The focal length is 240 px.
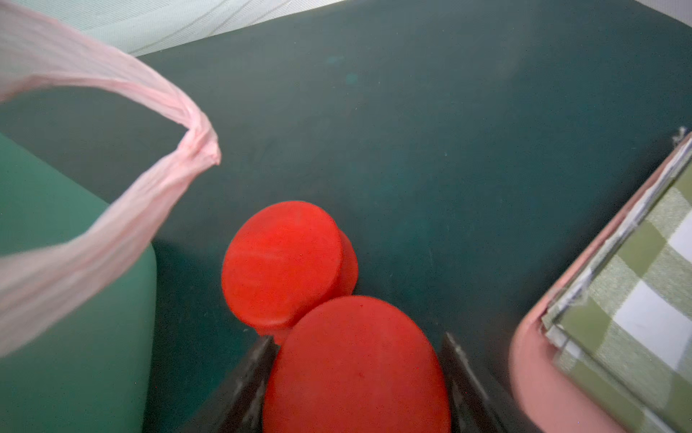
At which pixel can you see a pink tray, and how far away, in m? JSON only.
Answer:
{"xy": [532, 359], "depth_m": 0.112}

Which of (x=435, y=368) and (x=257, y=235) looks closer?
(x=435, y=368)

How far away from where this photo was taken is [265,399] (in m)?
0.076

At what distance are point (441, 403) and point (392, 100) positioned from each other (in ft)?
0.689

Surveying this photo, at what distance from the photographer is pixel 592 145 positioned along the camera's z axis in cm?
17.0

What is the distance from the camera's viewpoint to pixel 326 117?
223mm

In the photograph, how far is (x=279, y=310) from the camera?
103 millimetres

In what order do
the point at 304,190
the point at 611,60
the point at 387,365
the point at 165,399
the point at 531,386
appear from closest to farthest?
the point at 387,365 < the point at 531,386 < the point at 165,399 < the point at 304,190 < the point at 611,60

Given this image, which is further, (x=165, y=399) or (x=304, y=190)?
(x=304, y=190)

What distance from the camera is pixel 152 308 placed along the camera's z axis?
0.144 m

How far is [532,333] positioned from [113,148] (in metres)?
0.370

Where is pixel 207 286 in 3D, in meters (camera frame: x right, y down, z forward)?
(-0.096, 0.046, 0.157)

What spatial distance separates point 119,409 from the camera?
10.7 cm

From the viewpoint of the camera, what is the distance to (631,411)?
9.8 cm

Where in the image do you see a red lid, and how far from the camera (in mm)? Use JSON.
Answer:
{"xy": [355, 374], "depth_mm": 77}

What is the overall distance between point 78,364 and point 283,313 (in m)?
0.082

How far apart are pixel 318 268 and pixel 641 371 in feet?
0.473

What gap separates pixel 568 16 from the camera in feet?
0.819

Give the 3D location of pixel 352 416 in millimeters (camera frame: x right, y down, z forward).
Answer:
(-1, 56, 71)
